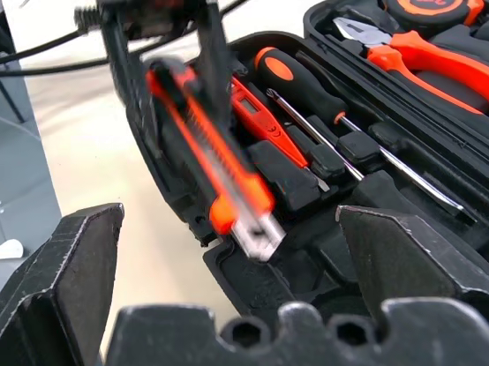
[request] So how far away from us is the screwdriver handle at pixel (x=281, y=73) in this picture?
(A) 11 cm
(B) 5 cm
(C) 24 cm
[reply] C
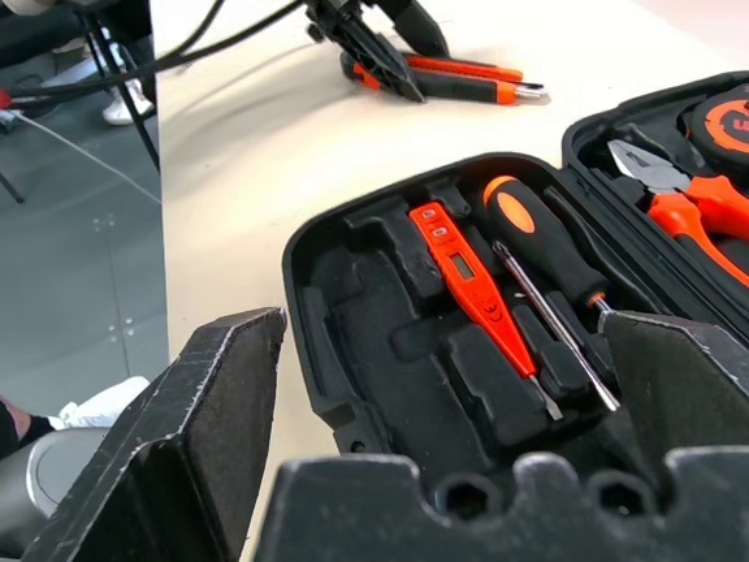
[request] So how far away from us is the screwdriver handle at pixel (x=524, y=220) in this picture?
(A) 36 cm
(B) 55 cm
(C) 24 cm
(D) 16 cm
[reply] C
